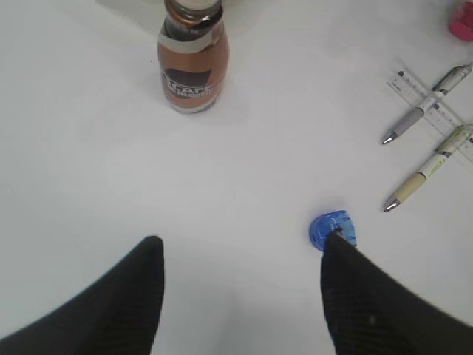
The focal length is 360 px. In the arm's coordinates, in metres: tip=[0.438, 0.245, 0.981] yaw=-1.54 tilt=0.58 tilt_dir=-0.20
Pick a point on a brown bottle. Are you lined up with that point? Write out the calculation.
Brown bottle: pixel (193, 44)
Spot straight below the gripper: (205, 245)
Gap right in the image ≈ -0.018 m
Gap up in the image ≈ 0.136 m
Image right, in the arm's axes = (cos(yaw), sin(yaw)) = (cos(-1.54), sin(-1.54)) = (0.031, -1.000)
Image up, in the arm's axes = (-sin(yaw), cos(yaw)) = (1.000, 0.031)
Move = gap right * image right + gap up * image up = -0.018 * (0.031, -1.000) + 0.136 * (1.000, 0.031) = (0.135, 0.022) m
New position = tip + move = (0.438, 0.245) + (0.135, 0.022) = (0.573, 0.267) m
Distance to move = sqrt(0.135^2 + 0.022^2) = 0.137 m
Lined up (within 0.02 m)? 0.137 >= 0.02, so no
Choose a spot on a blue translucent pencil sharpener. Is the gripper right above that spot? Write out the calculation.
Blue translucent pencil sharpener: pixel (337, 222)
Spot straight below the gripper: (205, 245)
Gap right in the image ≈ 0.121 m
Gap up in the image ≈ 0.022 m
Image right, in the arm's axes = (cos(yaw), sin(yaw)) = (cos(-1.54), sin(-1.54)) = (0.031, -1.000)
Image up, in the arm's axes = (-sin(yaw), cos(yaw)) = (1.000, 0.031)
Move = gap right * image right + gap up * image up = 0.121 * (0.031, -1.000) + 0.022 * (1.000, 0.031) = (0.026, -0.120) m
New position = tip + move = (0.438, 0.245) + (0.026, -0.120) = (0.464, 0.125) m
Distance to move = sqrt(0.026^2 + (-0.120)^2) = 0.123 m
Lined up (within 0.02 m)? 0.123 >= 0.02, so no
